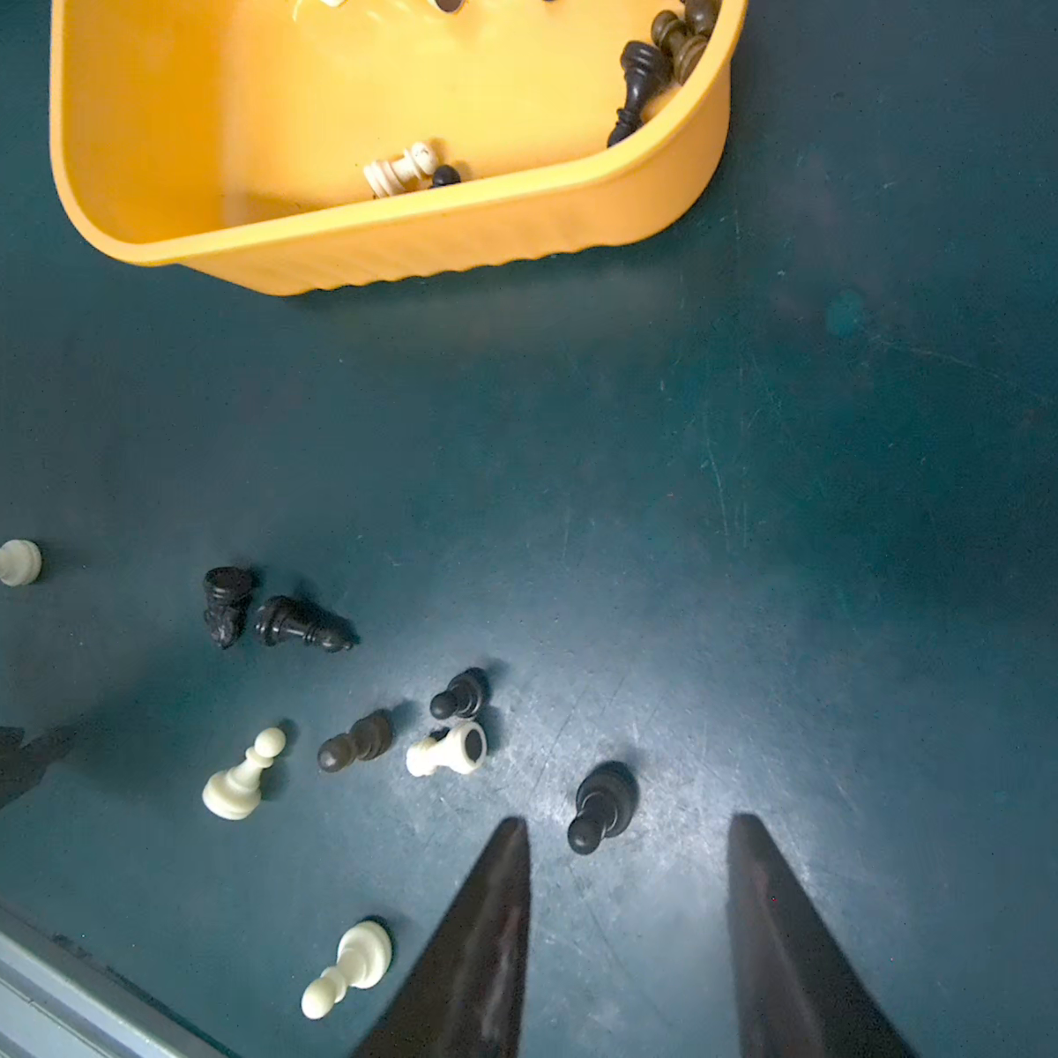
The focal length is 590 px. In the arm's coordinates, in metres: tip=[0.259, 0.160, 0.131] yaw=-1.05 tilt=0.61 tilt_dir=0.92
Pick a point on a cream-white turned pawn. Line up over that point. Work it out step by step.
Cream-white turned pawn: pixel (231, 791)
Going straight down, the gripper lands at: (701, 702)
Error right in the image ≈ -0.195 m
Error up in the image ≈ -0.042 m
Image right, in the arm's axes = (cos(yaw), sin(yaw)) = (cos(-1.05), sin(-1.05)) = (0.498, -0.867)
Image up, in the arm's axes = (-sin(yaw), cos(yaw)) = (0.867, 0.498)
Move = error right × image right + error up × image up = -0.195 × (0.498, -0.867) + (-0.042) × (0.867, 0.498) = (-0.134, 0.148) m
Target = tip + move = (0.259, 0.160) + (-0.134, 0.148) = (0.125, 0.308) m
Distance to move = √((-0.134)² + 0.148²) = 0.200 m
Lined up before the move (within 0.02 m)? 0.200 ≥ 0.02, so no
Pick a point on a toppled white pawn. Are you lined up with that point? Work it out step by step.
Toppled white pawn: pixel (366, 949)
Going straight down, the gripper lands at: (701, 702)
Error right in the image ≈ -0.133 m
Error up in the image ≈ -0.097 m
Image right, in the arm's axes = (cos(yaw), sin(yaw)) = (cos(-1.05), sin(-1.05)) = (0.498, -0.867)
Image up, in the arm's axes = (-sin(yaw), cos(yaw)) = (0.867, 0.498)
Move = error right × image right + error up × image up = -0.133 × (0.498, -0.867) + (-0.097) × (0.867, 0.498) = (-0.150, 0.067) m
Target = tip + move = (0.259, 0.160) + (-0.150, 0.067) = (0.109, 0.227) m
Distance to move = √((-0.150)² + 0.067²) = 0.164 m
Lined up (within 0.02 m)? 0.164 ≥ 0.02, so no
